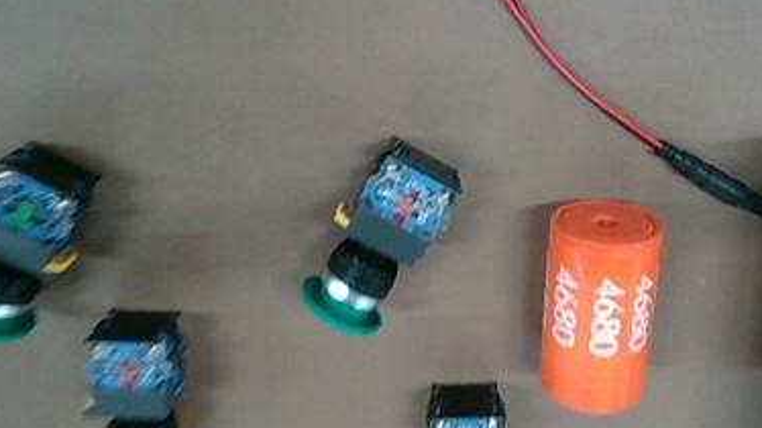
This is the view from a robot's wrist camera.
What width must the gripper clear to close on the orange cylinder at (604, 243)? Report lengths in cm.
I'd put it at 4.4 cm.
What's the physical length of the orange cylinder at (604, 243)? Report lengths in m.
It's 0.091 m long.
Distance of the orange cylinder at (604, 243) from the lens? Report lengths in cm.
Looks like 30.8 cm.
